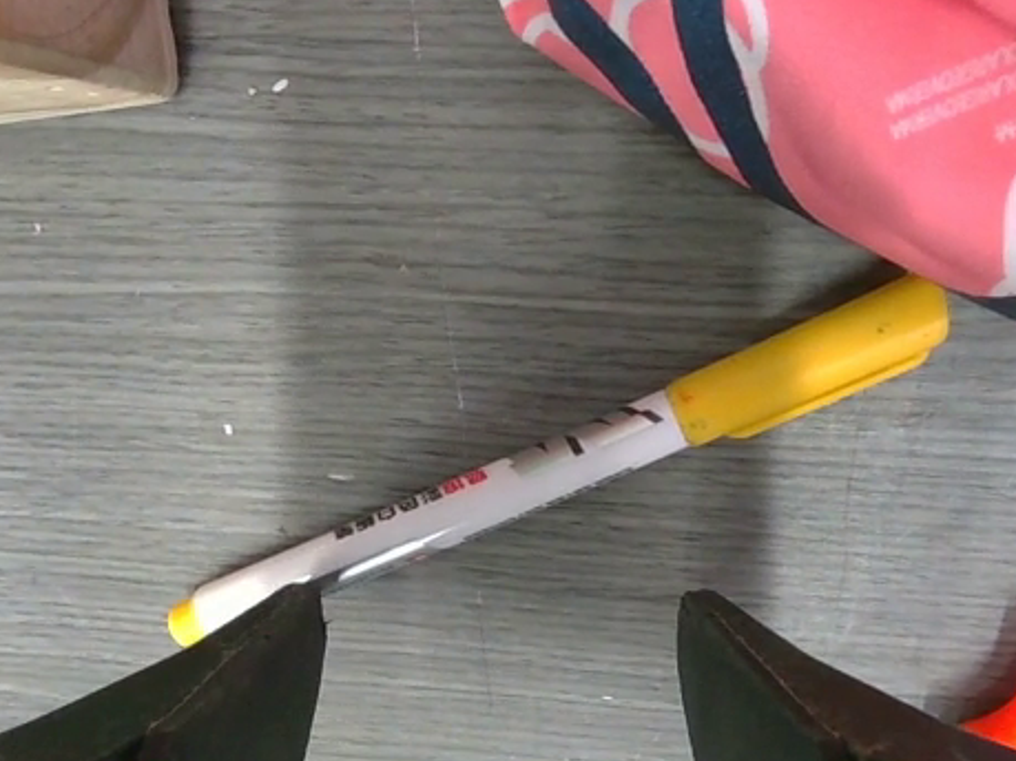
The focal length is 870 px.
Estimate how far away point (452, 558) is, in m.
0.158
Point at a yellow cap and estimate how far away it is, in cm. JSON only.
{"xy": [884, 332], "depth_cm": 12.5}
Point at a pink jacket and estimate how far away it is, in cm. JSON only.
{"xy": [1012, 127], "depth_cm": 9.5}
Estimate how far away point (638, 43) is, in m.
0.099
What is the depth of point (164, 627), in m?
0.171
